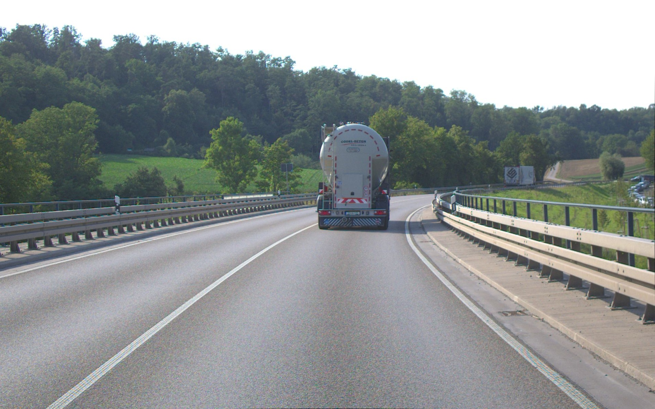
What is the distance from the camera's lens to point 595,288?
14.1 m

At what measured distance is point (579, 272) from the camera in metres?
15.7

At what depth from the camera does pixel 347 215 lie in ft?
134

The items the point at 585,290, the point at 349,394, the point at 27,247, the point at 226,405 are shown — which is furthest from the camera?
the point at 27,247

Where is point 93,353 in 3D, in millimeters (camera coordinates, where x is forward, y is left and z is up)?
(9668, 1918, -1262)

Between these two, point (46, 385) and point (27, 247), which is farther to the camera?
point (27, 247)

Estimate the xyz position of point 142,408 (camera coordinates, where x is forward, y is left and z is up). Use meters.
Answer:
(7.29, 1.14, -1.29)

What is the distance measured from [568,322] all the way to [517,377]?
11.2ft

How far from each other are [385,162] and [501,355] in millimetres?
32197

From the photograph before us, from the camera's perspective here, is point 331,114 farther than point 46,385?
Yes

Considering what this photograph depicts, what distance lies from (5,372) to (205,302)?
5021 mm

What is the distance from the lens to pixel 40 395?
7.79 m

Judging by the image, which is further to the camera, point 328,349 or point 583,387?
point 328,349

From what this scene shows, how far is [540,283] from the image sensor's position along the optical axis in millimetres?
15258

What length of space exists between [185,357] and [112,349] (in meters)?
0.79

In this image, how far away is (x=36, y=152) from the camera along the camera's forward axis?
76.4 m

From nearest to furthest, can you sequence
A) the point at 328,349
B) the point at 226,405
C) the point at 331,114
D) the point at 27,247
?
the point at 226,405, the point at 328,349, the point at 27,247, the point at 331,114

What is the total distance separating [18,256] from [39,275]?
4.04 meters

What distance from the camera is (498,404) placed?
7469 millimetres

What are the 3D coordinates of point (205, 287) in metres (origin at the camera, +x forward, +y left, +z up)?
(15.43, 1.58, -1.14)

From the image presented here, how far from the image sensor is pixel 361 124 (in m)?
41.1

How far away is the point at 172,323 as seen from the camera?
1155 cm

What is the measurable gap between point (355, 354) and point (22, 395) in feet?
9.40
